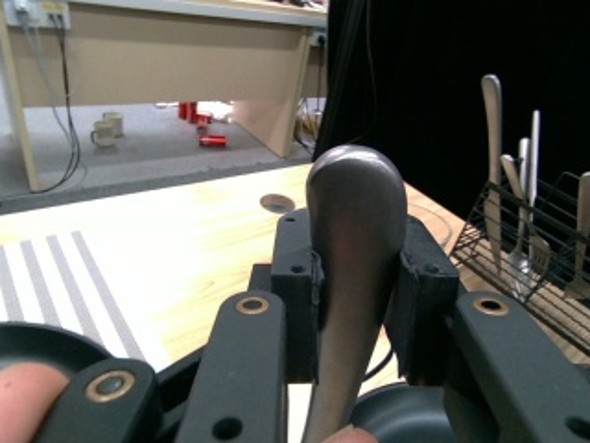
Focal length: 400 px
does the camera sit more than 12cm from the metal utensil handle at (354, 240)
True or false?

false

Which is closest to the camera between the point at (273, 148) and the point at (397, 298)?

the point at (397, 298)

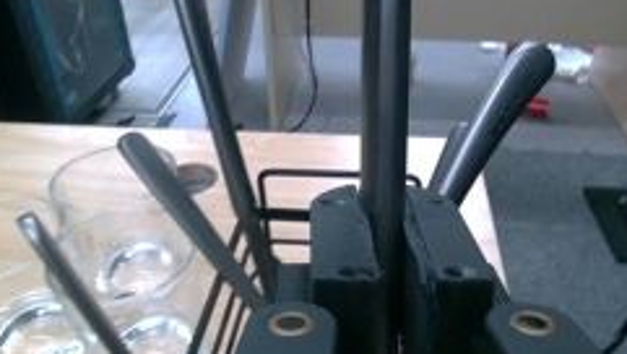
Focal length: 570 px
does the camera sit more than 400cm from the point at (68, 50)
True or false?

false

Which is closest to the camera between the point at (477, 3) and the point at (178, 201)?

the point at (178, 201)

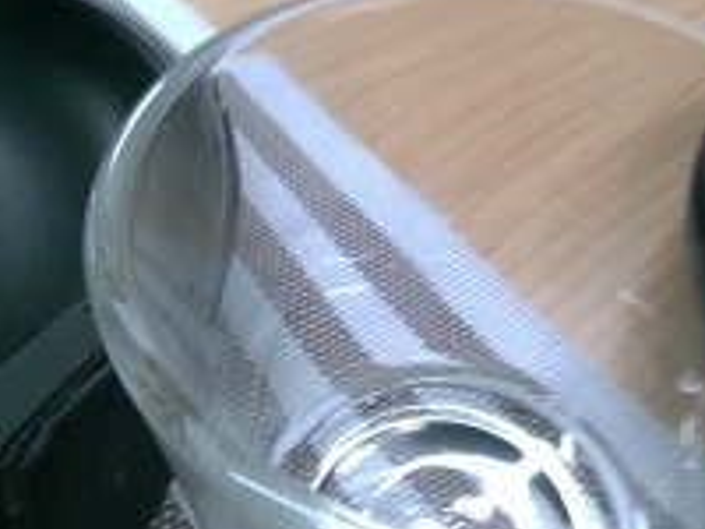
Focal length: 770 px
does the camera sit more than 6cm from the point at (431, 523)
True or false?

true

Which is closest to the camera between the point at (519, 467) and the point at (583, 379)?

the point at (519, 467)

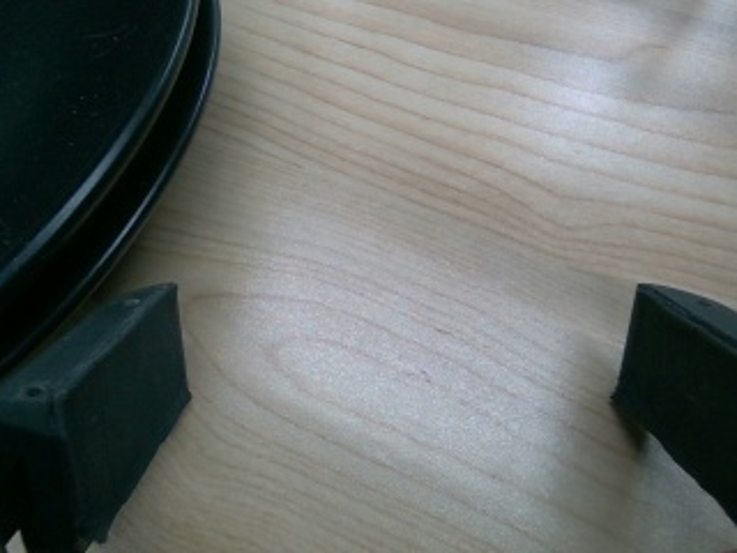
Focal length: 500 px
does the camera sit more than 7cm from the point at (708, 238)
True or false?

true

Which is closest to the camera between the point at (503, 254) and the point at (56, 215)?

the point at (56, 215)

